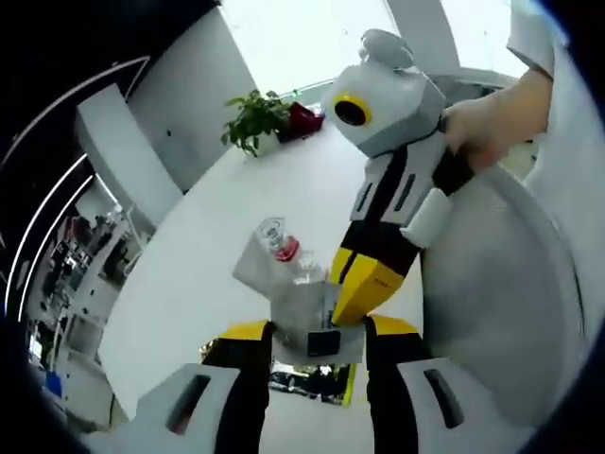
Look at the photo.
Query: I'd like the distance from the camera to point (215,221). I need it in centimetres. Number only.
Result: 68.1
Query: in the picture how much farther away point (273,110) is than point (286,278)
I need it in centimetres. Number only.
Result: 55.3
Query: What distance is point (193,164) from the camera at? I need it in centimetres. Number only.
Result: 288.4
